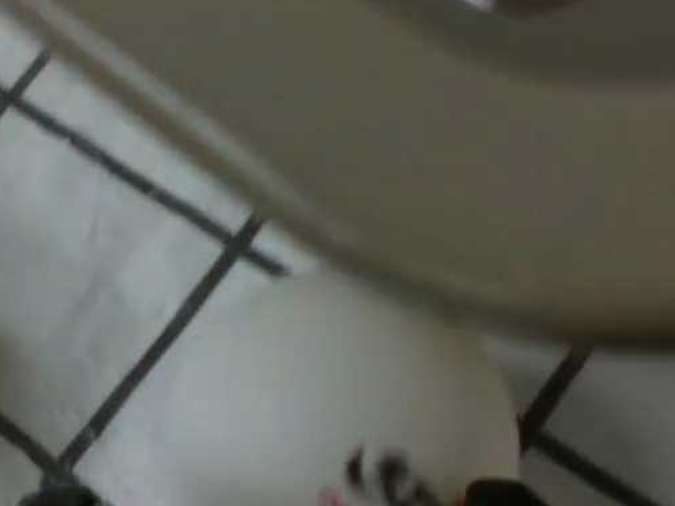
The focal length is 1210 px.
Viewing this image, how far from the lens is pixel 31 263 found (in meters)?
0.18

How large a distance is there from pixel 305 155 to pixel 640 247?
2.0 cm

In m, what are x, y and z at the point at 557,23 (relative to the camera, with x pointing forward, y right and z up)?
(0.184, 0.032, 0.034)

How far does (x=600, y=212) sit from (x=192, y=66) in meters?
0.03

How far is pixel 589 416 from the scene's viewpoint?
15.7 cm

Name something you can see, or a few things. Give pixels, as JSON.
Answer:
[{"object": "printed ball", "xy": [316, 427]}]

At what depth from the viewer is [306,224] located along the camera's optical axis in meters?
0.07

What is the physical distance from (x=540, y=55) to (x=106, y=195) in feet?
0.22

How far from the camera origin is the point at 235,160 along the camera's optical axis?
0.244 feet

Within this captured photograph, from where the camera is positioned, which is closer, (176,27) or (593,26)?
(176,27)

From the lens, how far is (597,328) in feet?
0.22

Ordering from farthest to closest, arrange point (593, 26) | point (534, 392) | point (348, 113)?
point (593, 26), point (534, 392), point (348, 113)

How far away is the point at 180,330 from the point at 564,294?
0.353 feet

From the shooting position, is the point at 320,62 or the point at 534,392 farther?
the point at 534,392

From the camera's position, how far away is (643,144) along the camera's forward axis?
0.231 ft

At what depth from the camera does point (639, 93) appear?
72 millimetres

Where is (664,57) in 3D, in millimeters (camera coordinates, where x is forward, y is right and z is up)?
(179, 47, 28)

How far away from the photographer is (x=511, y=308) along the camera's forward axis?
0.226 feet
